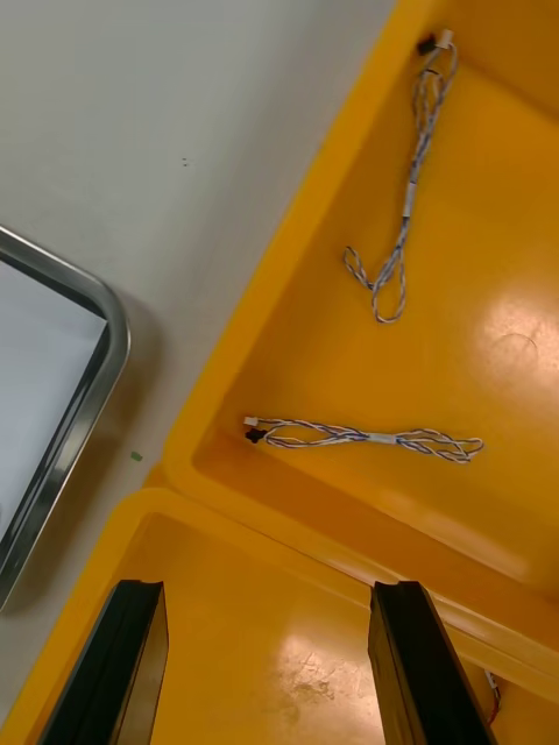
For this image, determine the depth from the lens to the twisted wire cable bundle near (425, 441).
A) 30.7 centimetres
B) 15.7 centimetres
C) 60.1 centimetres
A) 30.7 centimetres
